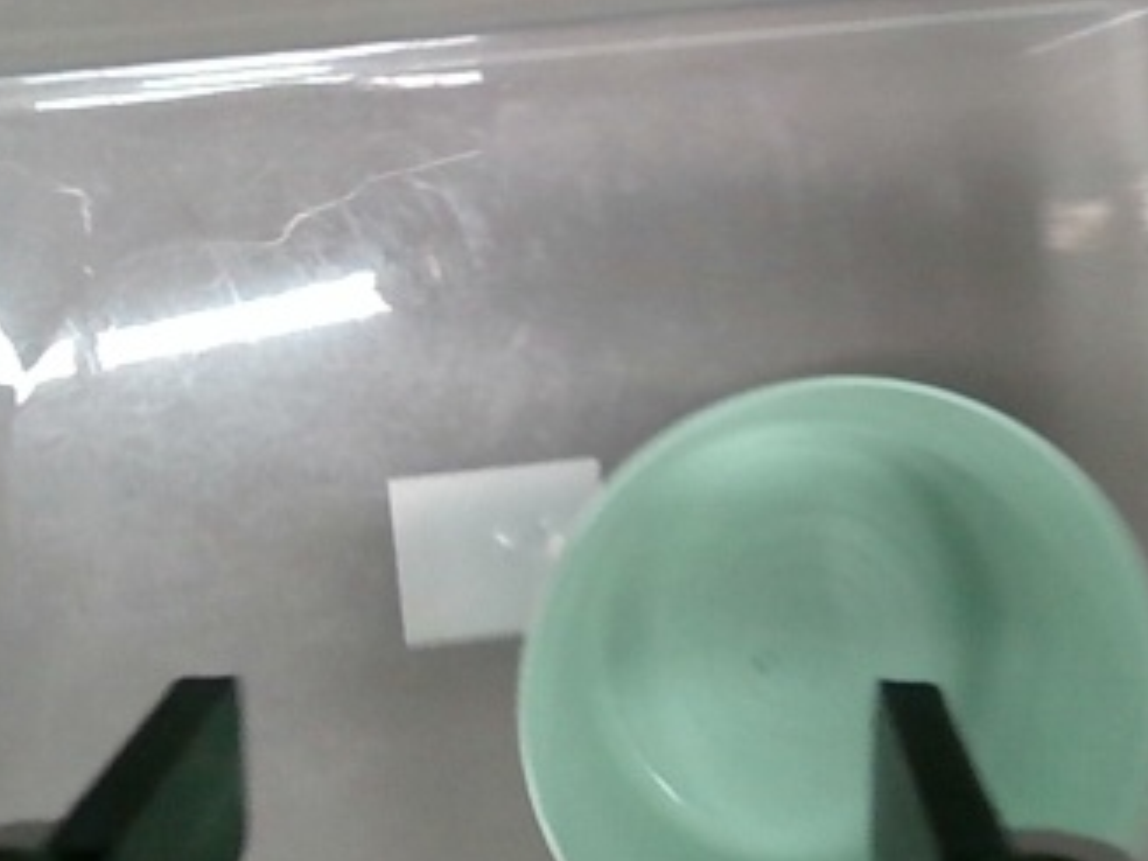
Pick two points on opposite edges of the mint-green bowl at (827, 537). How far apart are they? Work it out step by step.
True size ≈ 12.6 cm
Edge pixels: (554, 849), (1114, 511)
Apparent size = √((1114 - 554)² + (849 - 511)²) = 654 px
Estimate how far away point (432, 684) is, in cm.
29.0
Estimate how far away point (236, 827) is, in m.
0.155
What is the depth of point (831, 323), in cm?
29.5
